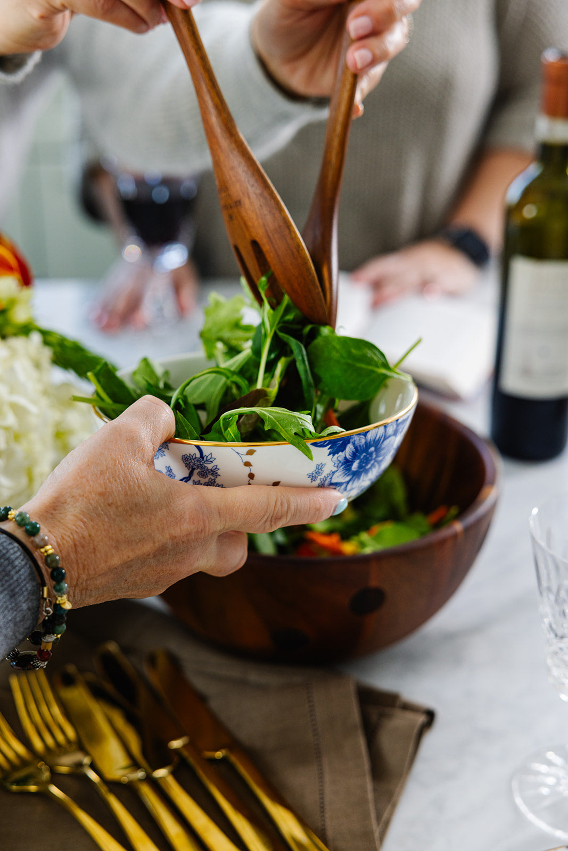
The large wooden bowl near [357, 581] and the blue and white porcelain bowl near [285, 458]: distance? Measure in m. Leave out the unit.
Answer:
0.121
Please tell me the depth of the large wooden bowl near [357, 581] as seen from the camera. Measure in m. Leave out the unit.
Answer:
0.644
Does the blue and white porcelain bowl near [285, 458] fall at a range of less than 0.8 m from the camera?
Answer:
Yep
Depth of the spot at pixel [201, 391] from the viewer? Measure in m. Leave out the unit.
Answer:
0.597
Which one is closer to the lens, the spot at pixel [122, 623] or the spot at pixel [305, 325], in this image?
Answer:
spot at pixel [305, 325]
Q: distance between the spot at pixel [305, 325] and the spot at pixel [201, 391]? Measure in m. Leave out the unit.
Answer:
0.074
does the camera sit more than 2 m from the spot at pixel [287, 692]
Answer:
Nope
